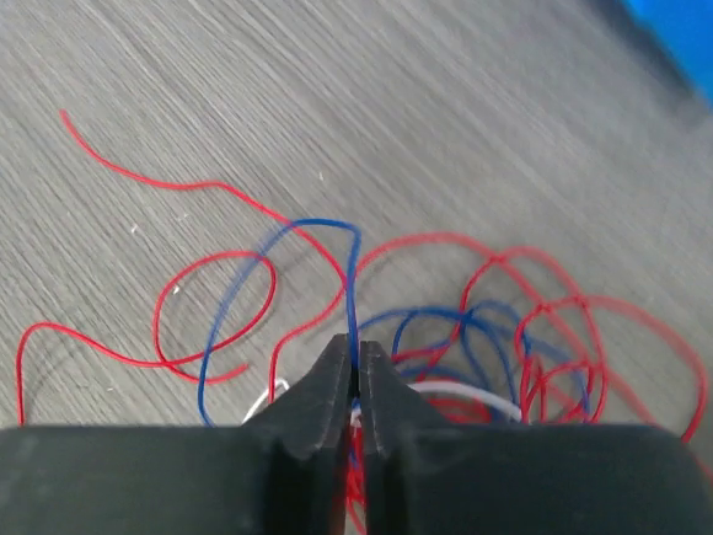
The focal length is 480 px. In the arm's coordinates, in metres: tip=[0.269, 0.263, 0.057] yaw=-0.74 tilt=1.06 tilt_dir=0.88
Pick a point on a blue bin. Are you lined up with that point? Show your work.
Blue bin: at (707, 36)
Spot straight below the gripper: (366, 359)
Gap right in the image ≈ 0.116 m
Gap up in the image ≈ 0.102 m
Image right, in the arm's axes = (cos(yaw), sin(yaw)) = (cos(-0.74), sin(-0.74)) = (0.738, -0.674)
Image up, in the arm's axes = (-sin(yaw), cos(yaw)) = (0.674, 0.738)
Move = gap right × image right + gap up × image up = 0.116 × (0.738, -0.674) + 0.102 × (0.674, 0.738) = (0.154, -0.003) m
New position = tip + move = (0.269, 0.263) + (0.154, -0.003) = (0.423, 0.260) m
Length of the move = √(0.154² + (-0.003)²) = 0.154 m
Lined up (within 0.02 m)? 0.154 ≥ 0.02, so no
